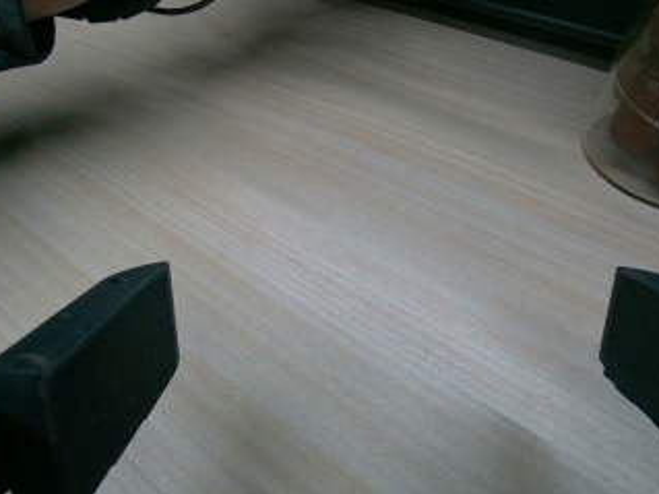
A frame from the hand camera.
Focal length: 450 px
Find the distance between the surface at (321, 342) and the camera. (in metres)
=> 0.127 metres
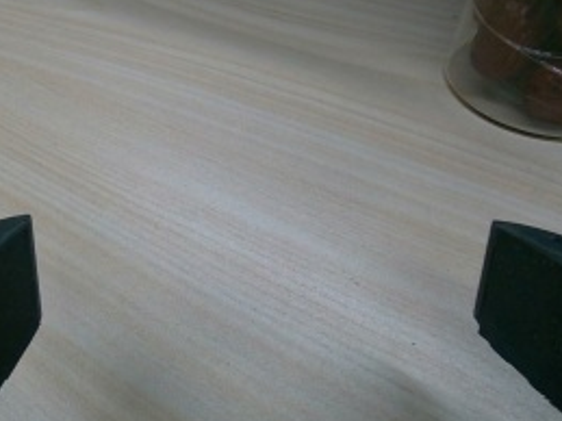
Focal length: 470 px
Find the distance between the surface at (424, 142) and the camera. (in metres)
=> 0.167 metres
